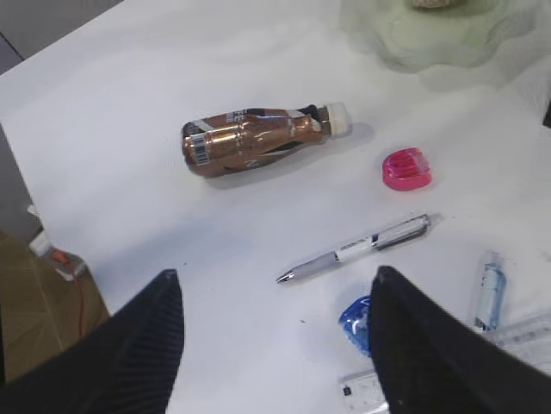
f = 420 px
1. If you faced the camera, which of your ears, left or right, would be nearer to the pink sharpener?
Left
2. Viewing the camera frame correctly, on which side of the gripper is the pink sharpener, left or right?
Right
